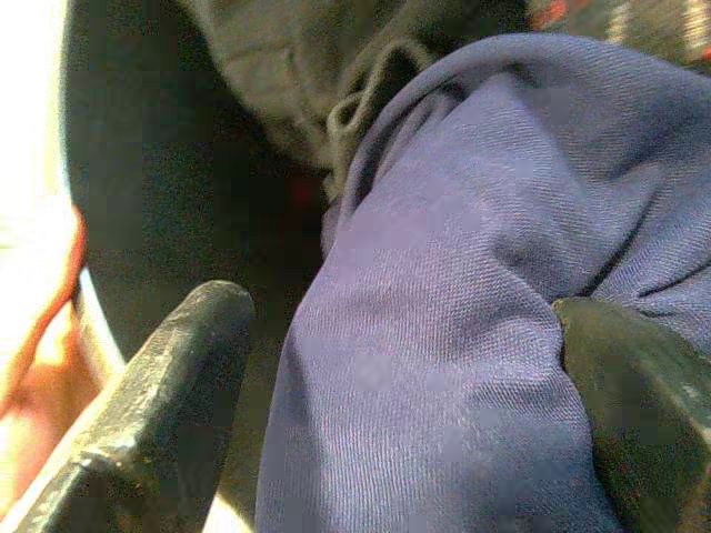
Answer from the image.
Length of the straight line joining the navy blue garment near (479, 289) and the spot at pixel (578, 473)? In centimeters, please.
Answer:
3.7 cm
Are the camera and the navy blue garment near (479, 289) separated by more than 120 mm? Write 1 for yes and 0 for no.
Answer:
0
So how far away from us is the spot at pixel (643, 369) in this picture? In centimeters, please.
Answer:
7.1 cm
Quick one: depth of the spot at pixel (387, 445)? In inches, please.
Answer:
3.2 in
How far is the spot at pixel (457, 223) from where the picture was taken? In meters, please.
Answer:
0.098 m
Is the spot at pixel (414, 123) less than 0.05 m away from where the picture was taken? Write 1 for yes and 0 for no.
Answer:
0
